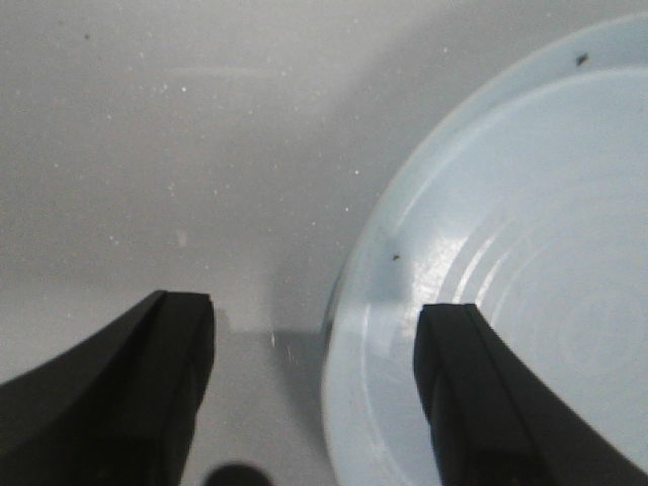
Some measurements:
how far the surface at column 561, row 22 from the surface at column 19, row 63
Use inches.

5.6 in

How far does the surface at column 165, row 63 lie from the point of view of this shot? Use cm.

12.7 cm

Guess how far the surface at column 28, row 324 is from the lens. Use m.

0.136 m

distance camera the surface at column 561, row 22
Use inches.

5.5 in

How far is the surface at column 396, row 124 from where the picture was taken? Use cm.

13.9 cm

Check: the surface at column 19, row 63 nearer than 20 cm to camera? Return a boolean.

true

